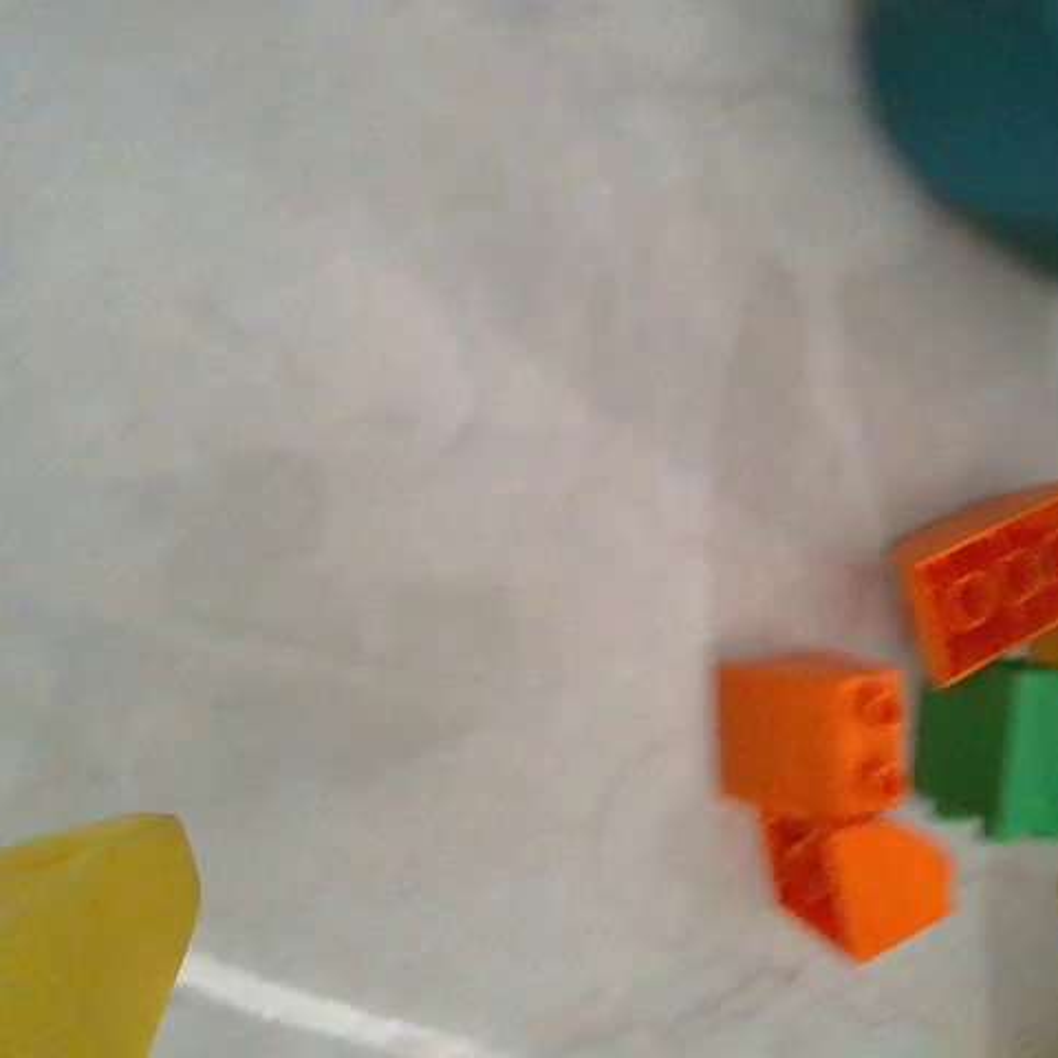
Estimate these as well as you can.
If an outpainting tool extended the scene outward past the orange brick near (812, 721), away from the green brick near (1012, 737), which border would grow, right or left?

left

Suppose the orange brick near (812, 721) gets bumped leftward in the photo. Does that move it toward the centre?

yes

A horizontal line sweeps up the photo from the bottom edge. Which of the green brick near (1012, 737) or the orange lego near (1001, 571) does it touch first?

the green brick

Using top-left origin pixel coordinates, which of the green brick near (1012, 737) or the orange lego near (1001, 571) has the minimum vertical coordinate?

the orange lego

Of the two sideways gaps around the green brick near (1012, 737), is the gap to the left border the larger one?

yes

